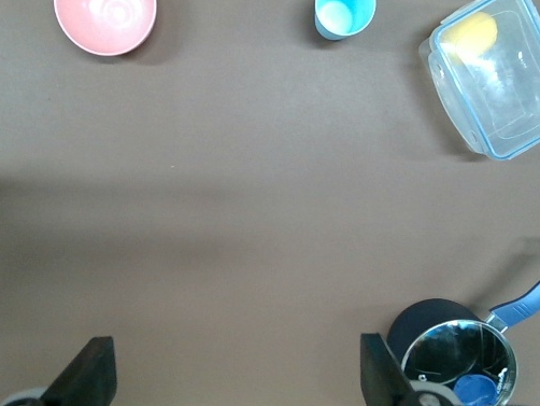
The distance between the lens and point (480, 30) is 54.5 centimeters.
The distance between the lens and point (29, 271) is 65.4 centimeters.
The vector from point (155, 168) to point (274, 135) has a length of 18.7 centimeters.
Between point (444, 404) and point (155, 168), the more distant from the lens is point (155, 168).
The depth at point (306, 227) is 64.6 centimeters.
The estimated depth of point (274, 135) from the camera is 61.8 centimeters.
